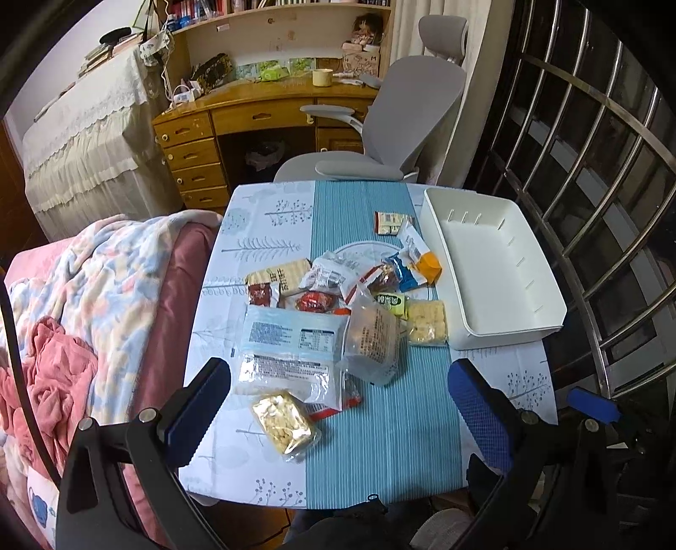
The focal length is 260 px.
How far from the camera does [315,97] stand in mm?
906

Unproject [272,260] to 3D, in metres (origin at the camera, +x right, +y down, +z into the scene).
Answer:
(-0.119, -0.051, 0.479)

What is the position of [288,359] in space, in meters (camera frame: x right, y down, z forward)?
(-0.059, 0.090, 0.315)

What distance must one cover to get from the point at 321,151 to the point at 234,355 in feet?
3.565

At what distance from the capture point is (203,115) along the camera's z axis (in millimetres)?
906

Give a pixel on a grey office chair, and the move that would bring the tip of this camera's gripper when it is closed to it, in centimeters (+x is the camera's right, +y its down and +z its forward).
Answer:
[406,123], offset (22.0, -54.9, 54.6)

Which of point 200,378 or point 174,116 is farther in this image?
point 174,116

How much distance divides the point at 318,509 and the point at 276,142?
180.7cm

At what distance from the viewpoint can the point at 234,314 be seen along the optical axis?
419mm

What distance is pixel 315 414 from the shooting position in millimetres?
337

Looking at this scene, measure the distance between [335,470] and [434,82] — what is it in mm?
923

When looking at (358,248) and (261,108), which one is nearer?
(358,248)

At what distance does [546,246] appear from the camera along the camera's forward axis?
49.5 centimetres

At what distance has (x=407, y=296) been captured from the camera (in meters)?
0.427

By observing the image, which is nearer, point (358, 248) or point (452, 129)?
point (358, 248)

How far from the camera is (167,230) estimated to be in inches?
24.28

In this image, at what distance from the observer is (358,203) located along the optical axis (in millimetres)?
570

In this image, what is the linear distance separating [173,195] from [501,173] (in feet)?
5.469
